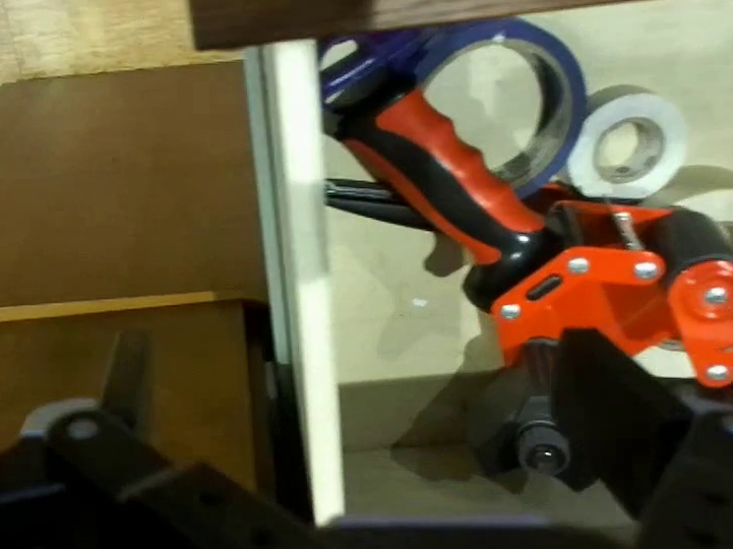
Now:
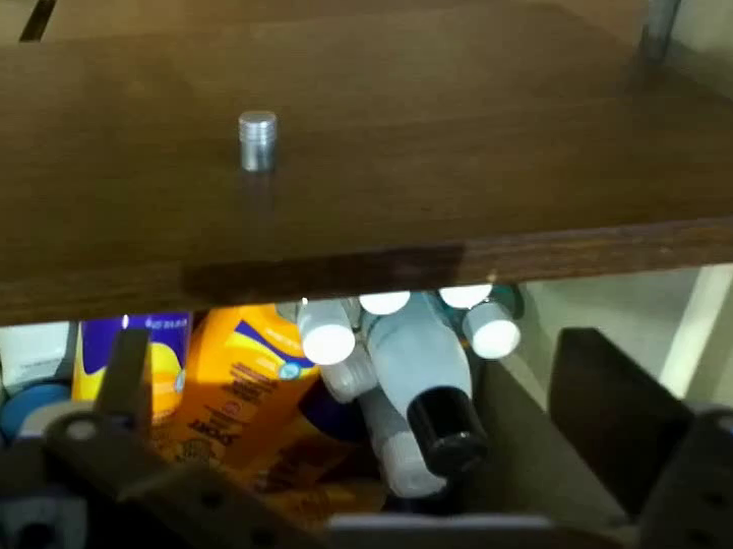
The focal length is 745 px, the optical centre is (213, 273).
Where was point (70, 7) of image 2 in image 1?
out of view
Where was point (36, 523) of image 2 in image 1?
on the gripper
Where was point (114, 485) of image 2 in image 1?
on the gripper
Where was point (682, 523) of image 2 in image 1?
on the gripper
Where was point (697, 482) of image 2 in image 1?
on the gripper
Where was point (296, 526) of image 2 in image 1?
on the gripper
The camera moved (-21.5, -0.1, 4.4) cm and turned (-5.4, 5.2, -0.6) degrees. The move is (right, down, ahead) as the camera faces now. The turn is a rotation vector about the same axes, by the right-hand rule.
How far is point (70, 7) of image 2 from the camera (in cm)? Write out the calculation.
Same point in image 1: out of view, so can't triangulate
Depth ~ 96.3 cm
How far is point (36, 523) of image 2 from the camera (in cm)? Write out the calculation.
Same point in image 1: it moves with the camera, so can't triangulate
Depth ~ 11.3 cm
